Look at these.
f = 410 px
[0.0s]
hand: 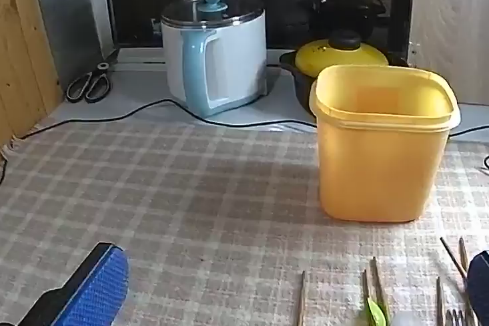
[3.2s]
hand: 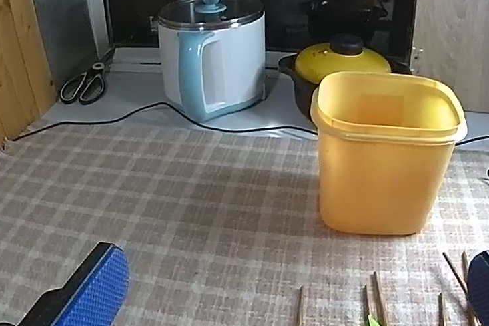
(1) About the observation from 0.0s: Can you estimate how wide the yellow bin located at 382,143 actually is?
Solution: 12.4 cm, roughly.
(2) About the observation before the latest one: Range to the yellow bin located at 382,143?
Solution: Roughly 37.2 cm.
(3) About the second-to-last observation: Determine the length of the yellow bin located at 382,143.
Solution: Maybe 17.4 cm.
